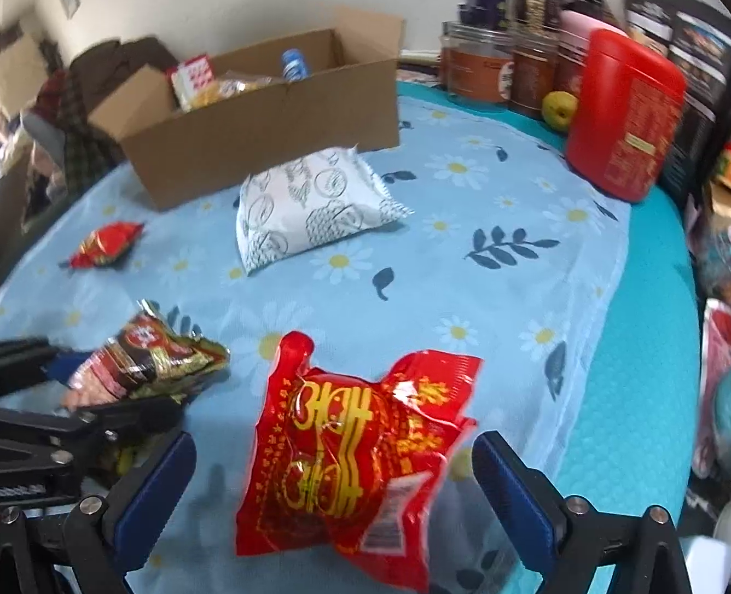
From where this photo was taken, how far away is the spot at 595,441? No need to be exact. Write numbers in words.
twelve centimetres

Estimate the distance from the camera to the spot at 176,183. No need to be exact. Write numbers in words.
twenty-five centimetres

Looking at this photo, what's the depth of the spot at 227,547? No need to be exact. Write numbers in words.
eleven centimetres

Say the depth of the spot at 379,476. No need to be exact. Write numbers in words.
ten centimetres

In this picture, how far from the camera is the spot at 494,517? No need to be exact. Write numbers in words.
eleven centimetres

Where along the depth axis is the spot at 199,523, counting from the camera? No need to be exact. Write numbers in words.
eleven centimetres

How far off is the spot at 135,393 from whoever took this picture? No need to be exact. Write numbers in words.
twelve centimetres

